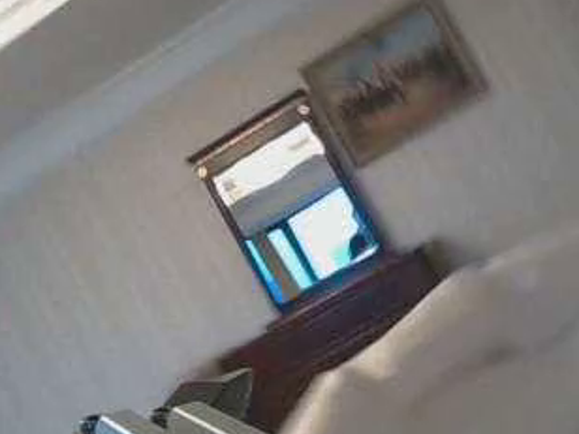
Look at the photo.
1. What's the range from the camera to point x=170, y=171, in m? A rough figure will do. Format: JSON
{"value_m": 4.0}
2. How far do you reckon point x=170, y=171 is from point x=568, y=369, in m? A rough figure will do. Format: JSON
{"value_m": 3.5}
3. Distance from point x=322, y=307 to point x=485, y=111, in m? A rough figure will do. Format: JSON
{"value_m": 1.2}
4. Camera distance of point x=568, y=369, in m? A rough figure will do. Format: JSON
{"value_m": 0.7}
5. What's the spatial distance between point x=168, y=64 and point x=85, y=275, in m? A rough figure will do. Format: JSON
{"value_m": 1.2}
